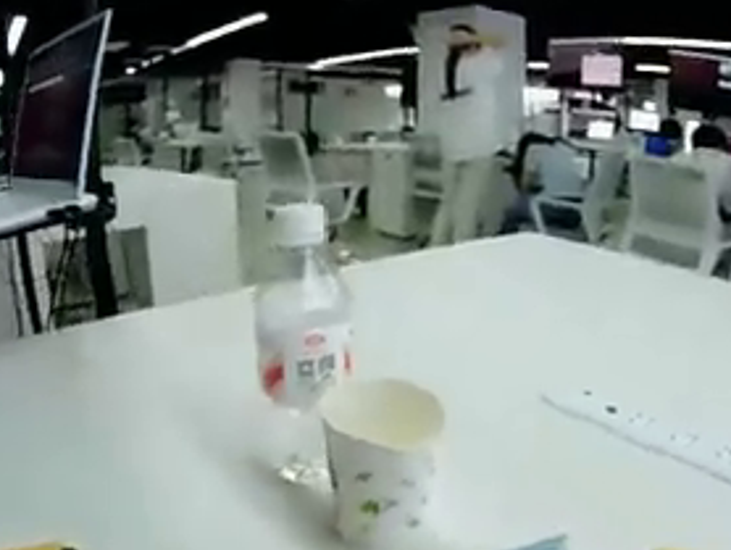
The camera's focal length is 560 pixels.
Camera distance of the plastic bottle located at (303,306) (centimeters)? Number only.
32.0

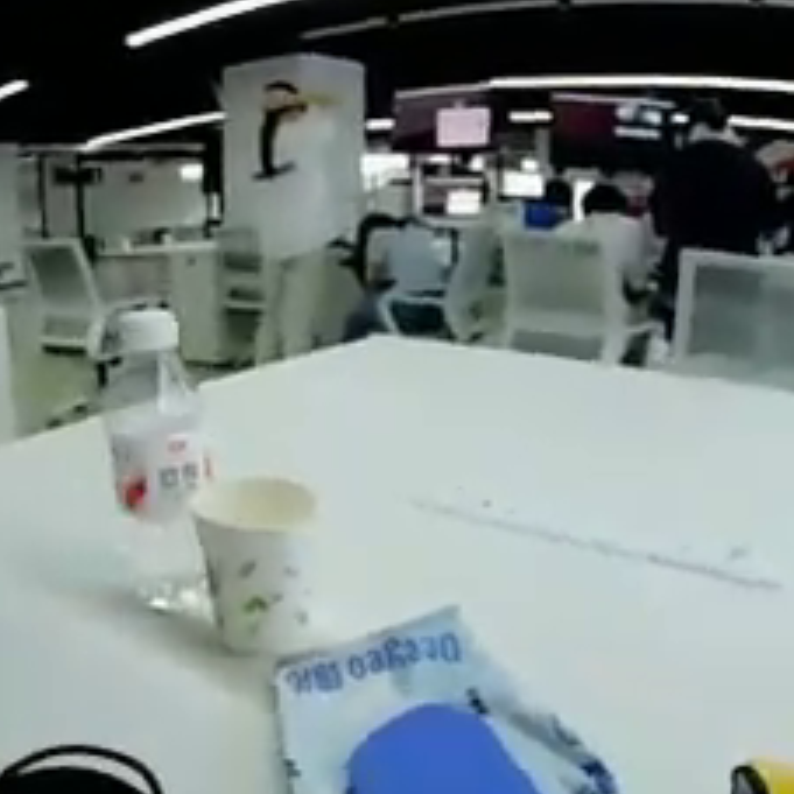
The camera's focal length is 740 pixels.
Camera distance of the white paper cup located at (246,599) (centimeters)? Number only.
38.1

